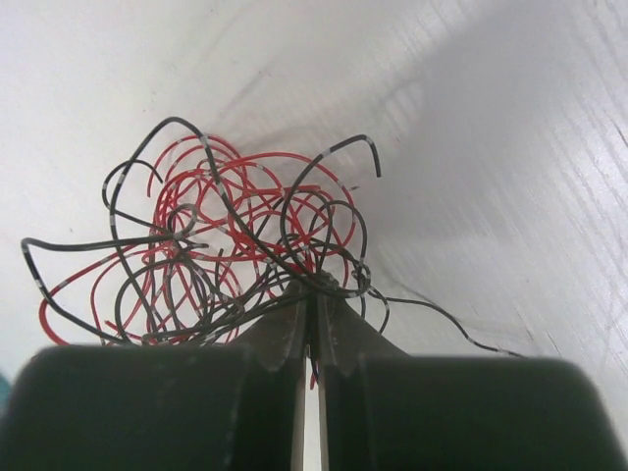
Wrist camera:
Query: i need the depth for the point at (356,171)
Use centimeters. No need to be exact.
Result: Measured from the camera, the point at (356,171) is 17 cm away.
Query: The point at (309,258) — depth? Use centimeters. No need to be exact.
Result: The range from the camera to the point at (309,258) is 17 cm.
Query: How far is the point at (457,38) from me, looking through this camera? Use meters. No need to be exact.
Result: The point at (457,38) sits 0.14 m from the camera.
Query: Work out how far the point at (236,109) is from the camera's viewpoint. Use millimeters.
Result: In this image, the depth of the point at (236,109) is roughly 185 mm.
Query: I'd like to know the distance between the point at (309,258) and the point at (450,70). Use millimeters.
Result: Measured in 3D, the distance from the point at (309,258) to the point at (450,70) is 91 mm.
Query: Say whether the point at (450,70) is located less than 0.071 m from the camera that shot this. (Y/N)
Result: N
